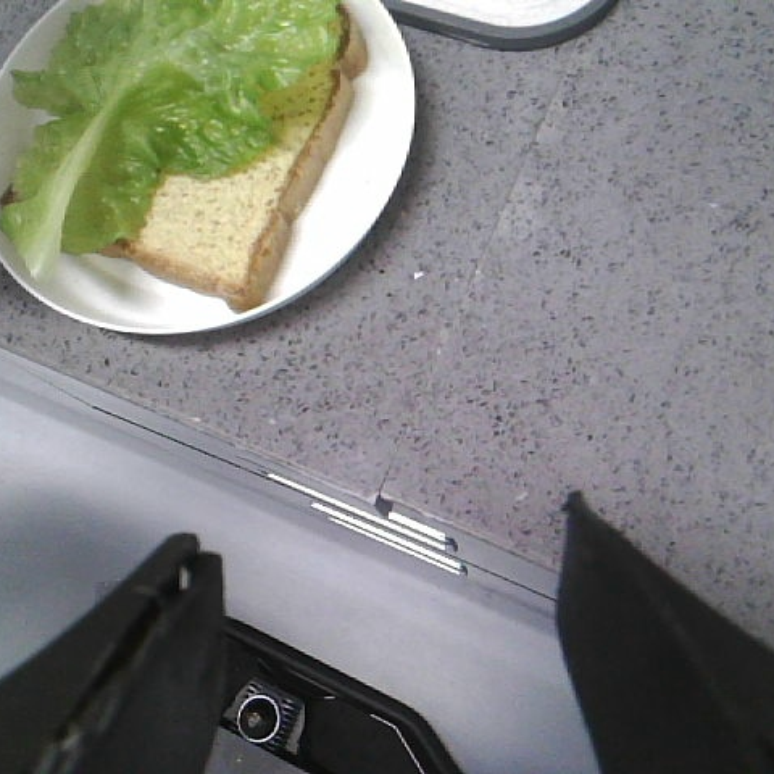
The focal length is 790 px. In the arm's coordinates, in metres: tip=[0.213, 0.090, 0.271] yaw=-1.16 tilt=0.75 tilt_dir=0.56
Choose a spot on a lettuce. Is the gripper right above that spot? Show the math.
Lettuce: at (168, 97)
Where the gripper would land: (500, 677)
Error right in the image ≈ -0.097 m
Error up in the image ≈ 0.199 m
Image right, in the arm's axes = (cos(yaw), sin(yaw)) = (cos(-1.16), sin(-1.16)) = (0.399, -0.917)
Image up, in the arm's axes = (-sin(yaw), cos(yaw)) = (0.917, 0.399)
Move = error right × image right + error up × image up = -0.097 × (0.399, -0.917) + 0.199 × (0.917, 0.399) = (0.144, 0.168) m
Goal = tip + move = (0.213, 0.090) + (0.144, 0.168) = (0.357, 0.258) m
Length of the move = √(0.144² + 0.168²) = 0.221 m
Lined up (within 0.02 m)? 0.221 ≥ 0.02, so no
